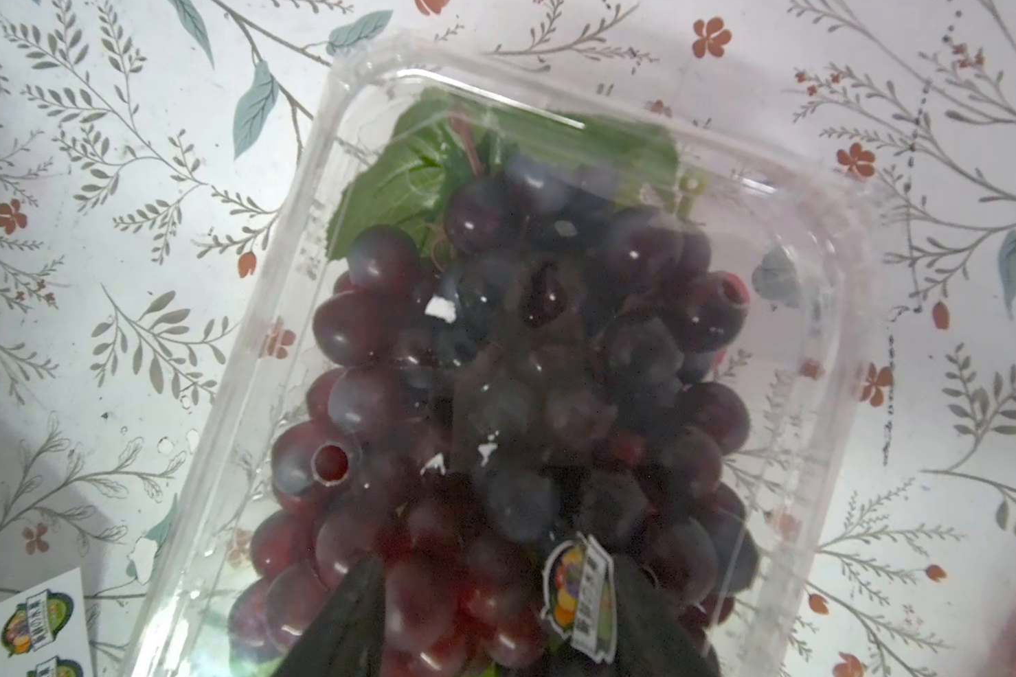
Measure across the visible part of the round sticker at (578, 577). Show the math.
Physical span ≈ 2.7 cm
Edge pixels: (578, 535), (578, 650)
Span in pixels = 650 − 535 = 115 px
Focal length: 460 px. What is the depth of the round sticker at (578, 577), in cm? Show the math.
Distance = focal length × physical span ÷ span in pixels = 460 × 2.7 ÷ 115 = 10.8 cm
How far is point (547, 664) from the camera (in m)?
0.12
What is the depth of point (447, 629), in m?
0.11
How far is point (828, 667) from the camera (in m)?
0.17
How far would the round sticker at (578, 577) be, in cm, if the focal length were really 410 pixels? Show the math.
Distance = focal length × physical span ÷ span in pixels = 410 × 2.7 ÷ 115 = 9.6 cm
